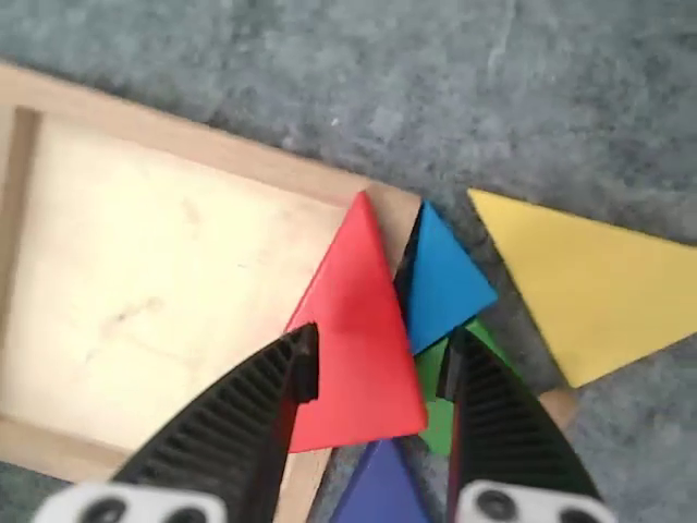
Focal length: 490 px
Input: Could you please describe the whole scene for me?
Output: A shallow, light wooden tray rests on a mottled gray surface, with a red triangle lying partly over its edge. Blue, green and yellow pieces lie beside the tray. Two dark gripper fingers reach in from the bottom of the view.
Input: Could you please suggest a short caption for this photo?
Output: Gripper over colorful puzzle pieces
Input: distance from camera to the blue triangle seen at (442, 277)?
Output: 14 centimeters
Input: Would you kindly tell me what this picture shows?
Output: A robot-style gripper reaches toward colorful flat geometric pieces beside a shallow wooden tray.
